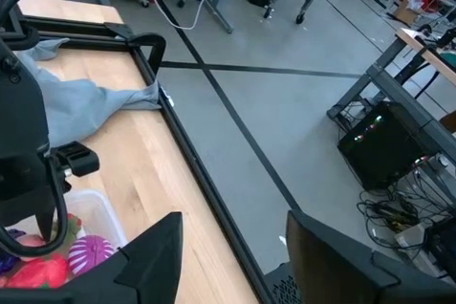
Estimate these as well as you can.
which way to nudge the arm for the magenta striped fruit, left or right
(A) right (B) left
B

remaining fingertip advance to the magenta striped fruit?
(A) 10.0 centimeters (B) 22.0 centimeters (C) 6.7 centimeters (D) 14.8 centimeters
B

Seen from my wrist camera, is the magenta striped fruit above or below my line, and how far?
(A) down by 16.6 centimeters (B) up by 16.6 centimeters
A

